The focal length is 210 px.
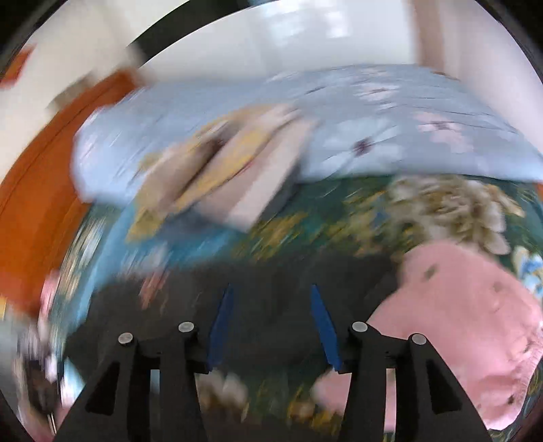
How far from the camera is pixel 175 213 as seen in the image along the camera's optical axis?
37.2 cm

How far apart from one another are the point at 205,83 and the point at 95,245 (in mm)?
996

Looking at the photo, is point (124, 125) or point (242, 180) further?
point (124, 125)

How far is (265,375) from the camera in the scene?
0.230 m

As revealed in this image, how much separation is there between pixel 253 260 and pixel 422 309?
267 mm

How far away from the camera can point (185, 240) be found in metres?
0.398

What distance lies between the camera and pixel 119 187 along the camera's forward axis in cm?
58.4

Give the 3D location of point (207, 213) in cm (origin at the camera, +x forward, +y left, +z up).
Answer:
(38.5, 12.2, 3.4)

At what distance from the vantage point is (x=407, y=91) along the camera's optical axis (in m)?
0.444

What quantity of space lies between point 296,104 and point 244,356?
60.8cm

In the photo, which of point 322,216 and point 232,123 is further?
point 232,123

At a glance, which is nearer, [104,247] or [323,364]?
[323,364]

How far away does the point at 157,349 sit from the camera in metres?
0.065

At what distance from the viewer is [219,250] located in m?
0.379

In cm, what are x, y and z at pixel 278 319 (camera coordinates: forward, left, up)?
(27.4, -1.0, -12.4)

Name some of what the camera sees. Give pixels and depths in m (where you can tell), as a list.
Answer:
- pink garment [469,325]
- pillow [390,136]: 0.338 m
- dark grey sweatpants [272,272]: 0.321 m

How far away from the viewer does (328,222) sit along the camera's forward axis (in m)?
0.338

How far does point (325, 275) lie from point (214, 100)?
832 millimetres
